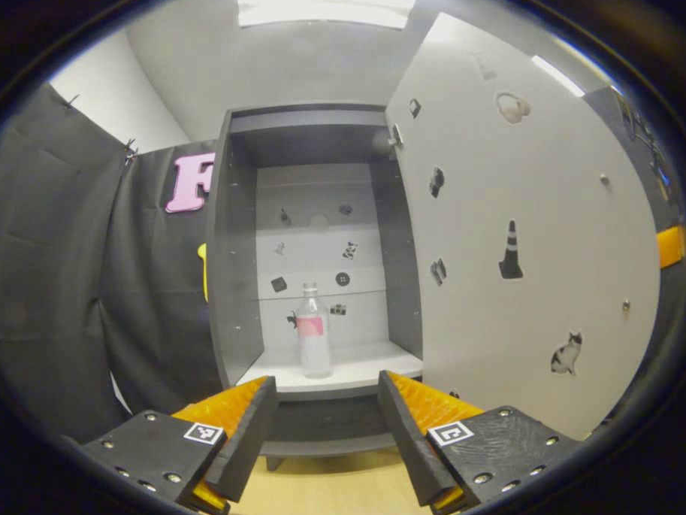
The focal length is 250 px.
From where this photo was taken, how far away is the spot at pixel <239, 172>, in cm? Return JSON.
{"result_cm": 55}
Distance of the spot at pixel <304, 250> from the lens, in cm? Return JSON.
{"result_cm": 73}
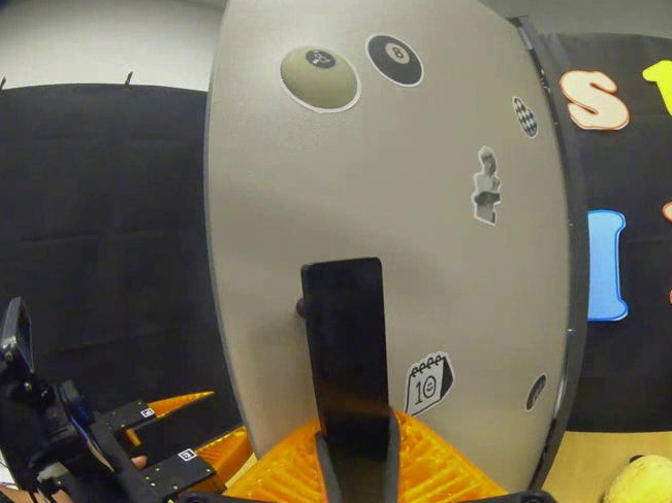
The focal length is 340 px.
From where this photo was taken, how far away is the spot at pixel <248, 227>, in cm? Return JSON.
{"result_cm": 12}
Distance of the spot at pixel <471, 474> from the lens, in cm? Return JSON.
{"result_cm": 7}
